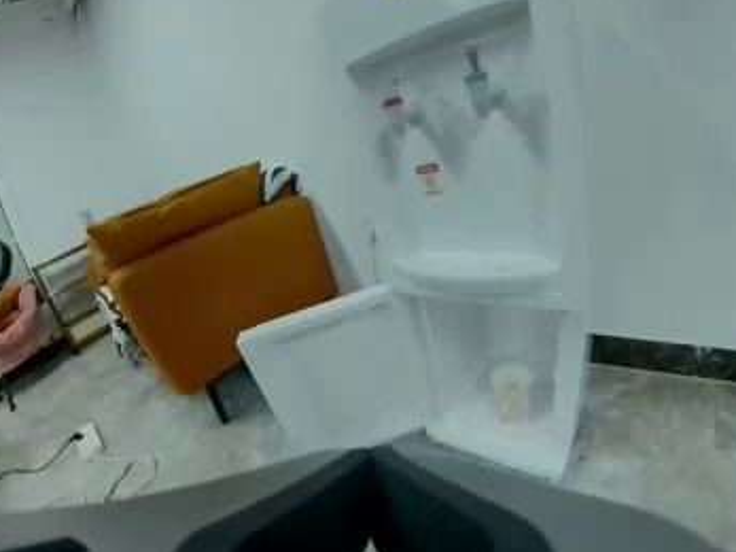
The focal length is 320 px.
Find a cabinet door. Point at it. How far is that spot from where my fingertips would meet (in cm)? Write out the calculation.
Where the fingertips would meet: pixel (346, 441), depth ≈ 10.7 cm
Cabinet door: pixel (334, 368), depth ≈ 58.9 cm
Ahead = object depth − fingertip depth = 58.9 − 10.7 = 48.2 cm
Right of the fingertips ≈ -5.3 cm
Down from the fingertips ≈ 9.2 cm
Total distance = √(ahead² + right² + down²) = √(48.2² + (-5.3)² + 9.2²) = 49.4 cm
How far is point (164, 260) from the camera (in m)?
0.75
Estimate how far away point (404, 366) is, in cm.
62.0
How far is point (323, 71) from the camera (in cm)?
80.7
